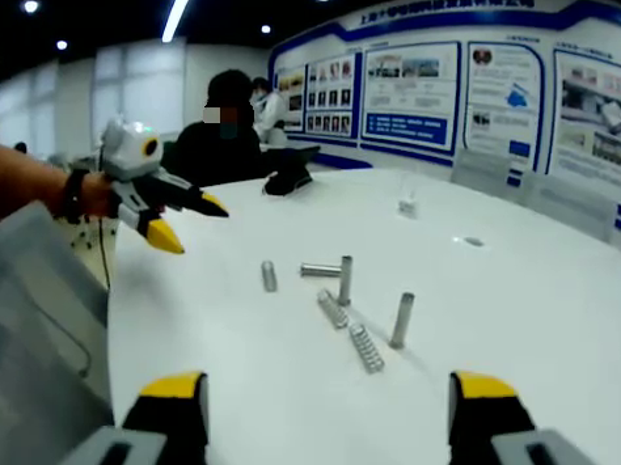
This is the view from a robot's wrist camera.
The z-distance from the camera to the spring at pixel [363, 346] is 23 centimeters.
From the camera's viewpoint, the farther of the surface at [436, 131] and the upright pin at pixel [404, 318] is the surface at [436, 131].
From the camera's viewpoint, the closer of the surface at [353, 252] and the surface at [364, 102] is the surface at [353, 252].
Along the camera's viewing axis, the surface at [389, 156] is 269 centimeters out.
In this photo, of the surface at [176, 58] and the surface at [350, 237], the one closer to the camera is the surface at [350, 237].
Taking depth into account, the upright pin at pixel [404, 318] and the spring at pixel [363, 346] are 4 centimeters apart.
